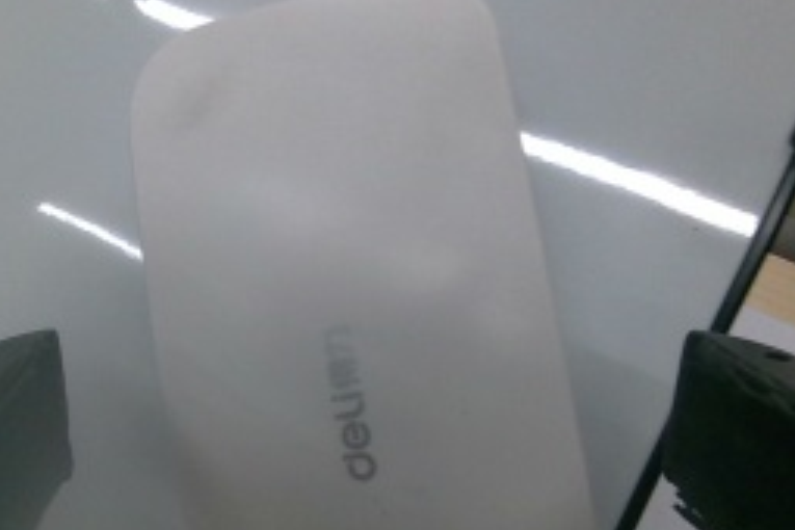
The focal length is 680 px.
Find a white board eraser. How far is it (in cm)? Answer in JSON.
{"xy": [366, 388], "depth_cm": 11.8}
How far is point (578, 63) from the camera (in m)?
0.121
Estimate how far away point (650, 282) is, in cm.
11.4
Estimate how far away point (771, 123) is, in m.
0.113
